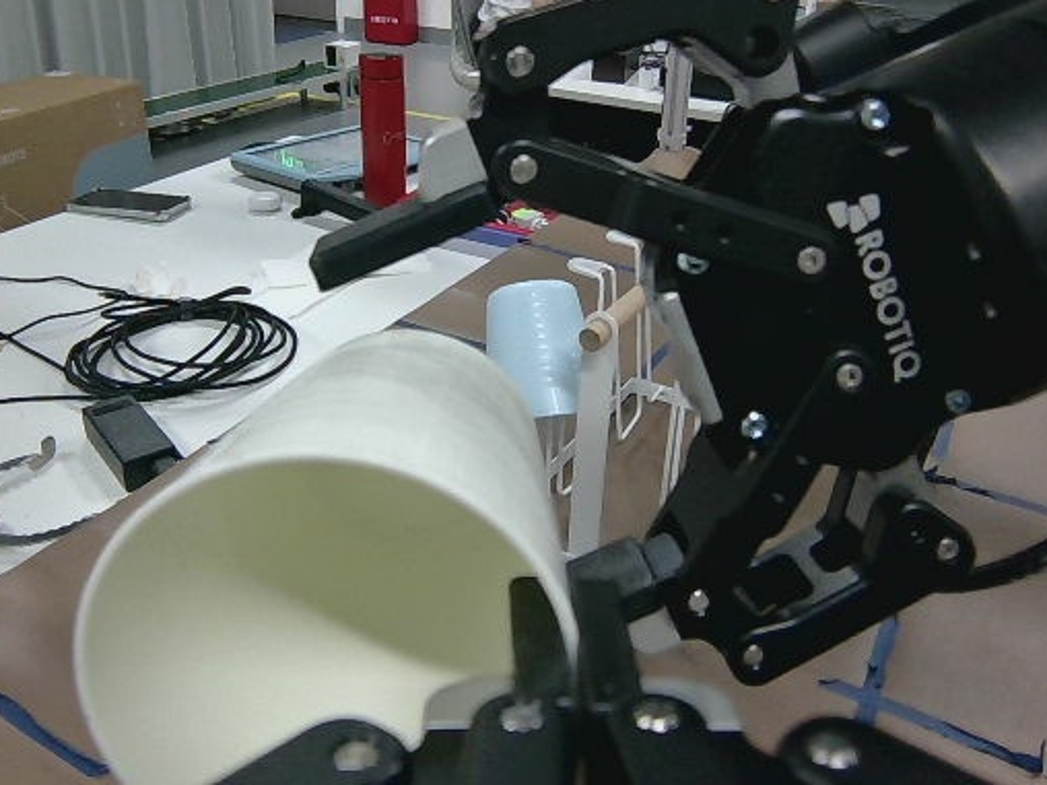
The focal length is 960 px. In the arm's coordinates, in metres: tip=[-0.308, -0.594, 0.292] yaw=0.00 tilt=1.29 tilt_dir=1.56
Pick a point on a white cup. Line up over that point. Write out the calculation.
White cup: pixel (318, 577)
Spot straight below the gripper: below the picture
Gap right in the picture: about -0.050 m
Gap up in the picture: about 0.031 m
Picture right, in the arm's axes = (cos(yaw), sin(yaw)) = (cos(0.00), sin(0.00)) = (1.000, 0.000)
Picture up, in the arm's axes = (-sin(yaw), cos(yaw)) = (0.000, 1.000)
Move = gap right * picture right + gap up * picture up = -0.050 * (1.000, 0.000) + 0.031 * (0.000, 1.000) = (-0.050, 0.031) m
New position = tip + move = (-0.308, -0.594) + (-0.050, 0.031) = (-0.358, -0.563) m
Distance to move = sqrt((-0.050)^2 + 0.031^2) = 0.059 m
Lined up before the move (within 0.02 m)? 0.059 >= 0.02, so no
